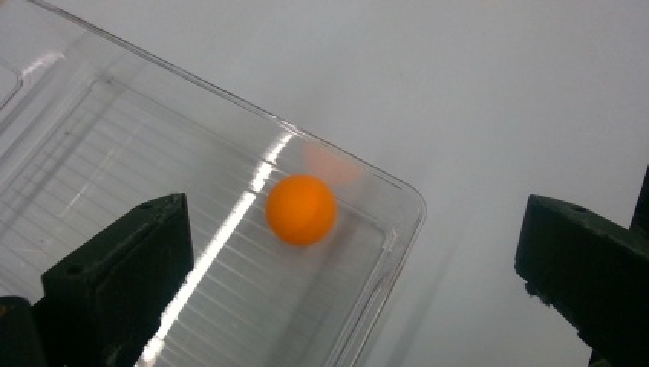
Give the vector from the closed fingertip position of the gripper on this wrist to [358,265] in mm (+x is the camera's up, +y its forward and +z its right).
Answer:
(-44, 96, 12)

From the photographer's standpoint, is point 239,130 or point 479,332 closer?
point 479,332

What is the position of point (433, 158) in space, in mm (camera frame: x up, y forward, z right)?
(18, 229, 76)

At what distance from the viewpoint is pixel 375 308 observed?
0.668 feet

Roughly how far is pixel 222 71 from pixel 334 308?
195 mm

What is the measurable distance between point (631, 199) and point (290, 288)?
226 millimetres

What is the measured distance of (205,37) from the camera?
0.271 metres

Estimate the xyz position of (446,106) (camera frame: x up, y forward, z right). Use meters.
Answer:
(0.056, 0.241, 0.088)

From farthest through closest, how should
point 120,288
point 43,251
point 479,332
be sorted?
point 43,251 > point 479,332 > point 120,288

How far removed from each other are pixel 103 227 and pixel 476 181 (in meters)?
0.256

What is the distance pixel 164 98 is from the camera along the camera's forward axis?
253 mm

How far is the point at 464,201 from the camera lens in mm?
220

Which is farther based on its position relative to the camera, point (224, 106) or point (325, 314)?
point (224, 106)

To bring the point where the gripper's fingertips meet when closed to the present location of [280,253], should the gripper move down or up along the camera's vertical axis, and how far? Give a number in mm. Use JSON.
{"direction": "down", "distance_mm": 37}

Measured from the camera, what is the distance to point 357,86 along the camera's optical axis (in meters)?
0.249

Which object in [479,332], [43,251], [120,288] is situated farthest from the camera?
[43,251]

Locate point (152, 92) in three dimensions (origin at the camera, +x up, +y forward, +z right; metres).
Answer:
(0.071, 0.255, -0.133)

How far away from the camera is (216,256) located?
0.216 metres

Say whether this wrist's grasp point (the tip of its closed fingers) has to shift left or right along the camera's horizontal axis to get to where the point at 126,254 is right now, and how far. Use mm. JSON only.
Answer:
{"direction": "left", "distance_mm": 47}

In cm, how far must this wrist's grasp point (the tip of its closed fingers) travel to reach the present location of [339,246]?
10.6

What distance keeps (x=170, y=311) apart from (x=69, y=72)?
21.1cm

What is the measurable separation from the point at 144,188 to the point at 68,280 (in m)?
0.198

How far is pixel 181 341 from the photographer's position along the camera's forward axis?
203 millimetres

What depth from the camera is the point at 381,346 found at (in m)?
0.198

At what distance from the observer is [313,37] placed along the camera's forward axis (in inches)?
10.43

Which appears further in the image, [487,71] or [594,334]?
[487,71]

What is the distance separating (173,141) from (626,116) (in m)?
0.320
